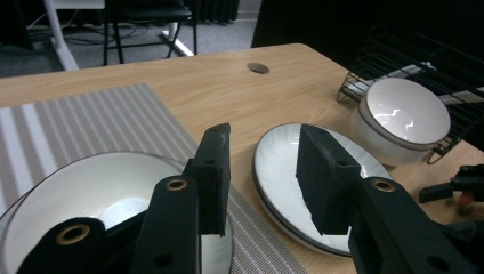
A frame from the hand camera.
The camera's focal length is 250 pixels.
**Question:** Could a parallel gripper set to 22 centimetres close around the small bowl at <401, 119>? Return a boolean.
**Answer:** True

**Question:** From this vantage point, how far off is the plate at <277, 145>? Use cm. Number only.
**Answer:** 32.6

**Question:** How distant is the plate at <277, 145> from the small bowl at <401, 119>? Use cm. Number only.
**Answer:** 17.4

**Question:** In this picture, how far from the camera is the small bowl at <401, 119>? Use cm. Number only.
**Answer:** 33.6

